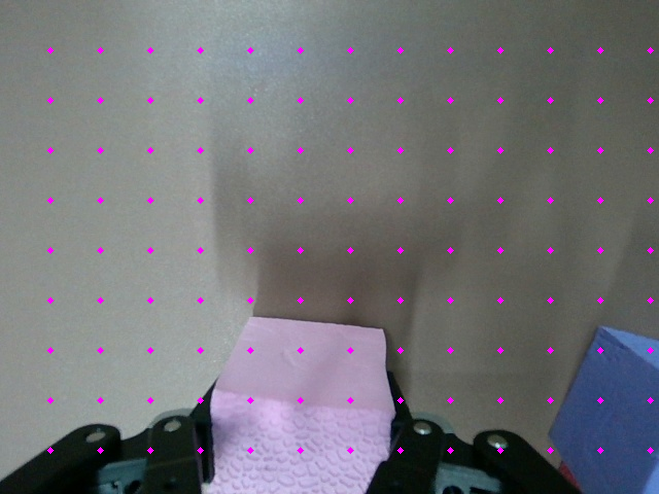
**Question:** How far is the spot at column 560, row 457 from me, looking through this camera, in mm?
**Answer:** 180 mm

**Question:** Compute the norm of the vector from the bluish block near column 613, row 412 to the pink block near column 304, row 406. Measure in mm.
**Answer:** 124 mm

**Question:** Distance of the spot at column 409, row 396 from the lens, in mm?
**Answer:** 188 mm

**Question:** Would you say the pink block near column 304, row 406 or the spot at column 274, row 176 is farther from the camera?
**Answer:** the spot at column 274, row 176

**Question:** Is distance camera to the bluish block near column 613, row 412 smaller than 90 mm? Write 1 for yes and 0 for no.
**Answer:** 0

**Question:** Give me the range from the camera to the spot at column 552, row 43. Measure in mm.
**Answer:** 153 mm

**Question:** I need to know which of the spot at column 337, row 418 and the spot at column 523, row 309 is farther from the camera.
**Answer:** the spot at column 523, row 309

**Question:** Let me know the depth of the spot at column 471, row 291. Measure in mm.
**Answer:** 176 mm

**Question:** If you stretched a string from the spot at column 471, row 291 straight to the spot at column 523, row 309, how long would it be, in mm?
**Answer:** 26 mm

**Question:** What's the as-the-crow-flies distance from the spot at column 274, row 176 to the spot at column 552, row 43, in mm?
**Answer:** 121 mm

